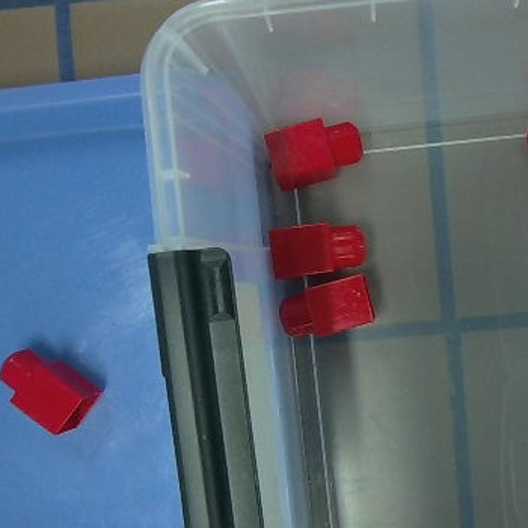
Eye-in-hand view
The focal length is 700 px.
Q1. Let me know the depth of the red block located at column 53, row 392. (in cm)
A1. 44.2 cm

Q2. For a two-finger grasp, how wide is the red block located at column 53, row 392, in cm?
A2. 3.8 cm

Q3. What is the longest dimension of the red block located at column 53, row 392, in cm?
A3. 6.0 cm

